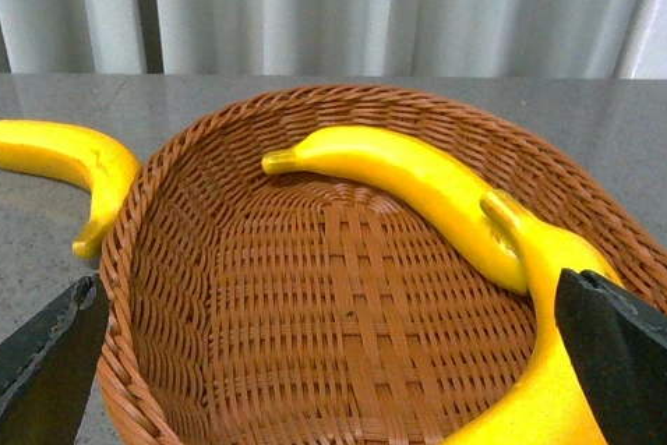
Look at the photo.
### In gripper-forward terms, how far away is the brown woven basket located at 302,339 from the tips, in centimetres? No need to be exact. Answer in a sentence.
The approach-axis offset between the TCP and the brown woven basket located at 302,339 is 12 cm.

